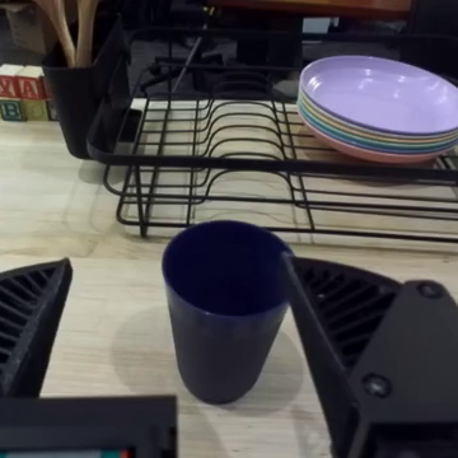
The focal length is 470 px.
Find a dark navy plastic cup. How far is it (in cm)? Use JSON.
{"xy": [228, 300], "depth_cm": 32.3}
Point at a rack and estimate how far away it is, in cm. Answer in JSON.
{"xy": [213, 146], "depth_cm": 54.6}
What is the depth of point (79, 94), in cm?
41.8
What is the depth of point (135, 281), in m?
0.386
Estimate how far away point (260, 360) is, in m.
0.271
